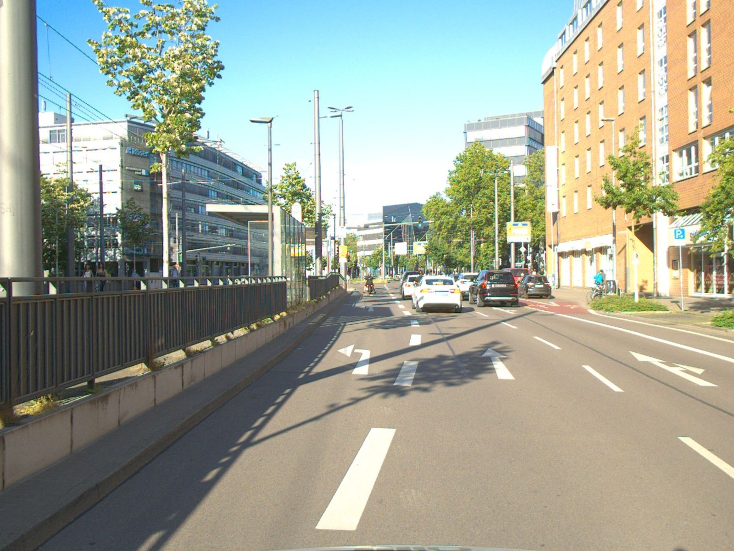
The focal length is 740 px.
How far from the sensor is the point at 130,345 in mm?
7375

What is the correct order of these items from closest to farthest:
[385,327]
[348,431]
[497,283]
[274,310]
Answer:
1. [348,431]
2. [274,310]
3. [385,327]
4. [497,283]

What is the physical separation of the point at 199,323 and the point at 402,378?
10.3 ft

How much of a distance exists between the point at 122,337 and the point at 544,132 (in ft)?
231

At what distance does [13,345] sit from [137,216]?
4177 cm

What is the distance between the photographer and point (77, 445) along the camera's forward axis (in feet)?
19.0

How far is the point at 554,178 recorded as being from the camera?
6769 centimetres

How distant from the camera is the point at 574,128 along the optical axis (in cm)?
6230

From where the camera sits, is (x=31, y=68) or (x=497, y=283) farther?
(x=497, y=283)

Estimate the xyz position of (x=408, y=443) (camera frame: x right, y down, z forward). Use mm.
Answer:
(388, 1481, 6845)

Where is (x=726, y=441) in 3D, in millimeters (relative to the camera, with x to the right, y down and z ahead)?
(3449, 1510, 7075)

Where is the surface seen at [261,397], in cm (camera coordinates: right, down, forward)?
(-130, 144, 919)

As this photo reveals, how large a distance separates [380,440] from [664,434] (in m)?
2.85

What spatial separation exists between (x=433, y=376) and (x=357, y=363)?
1.94 metres

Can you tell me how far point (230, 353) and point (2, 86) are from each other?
6076 millimetres

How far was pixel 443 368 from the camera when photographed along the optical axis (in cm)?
1229

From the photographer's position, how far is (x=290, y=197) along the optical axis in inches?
1244

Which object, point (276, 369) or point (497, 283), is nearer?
point (276, 369)

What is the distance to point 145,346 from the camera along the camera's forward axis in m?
7.83

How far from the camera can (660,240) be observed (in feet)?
146

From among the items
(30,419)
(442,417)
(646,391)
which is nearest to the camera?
(30,419)

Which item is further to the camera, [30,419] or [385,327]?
[385,327]

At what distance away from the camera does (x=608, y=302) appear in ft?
109
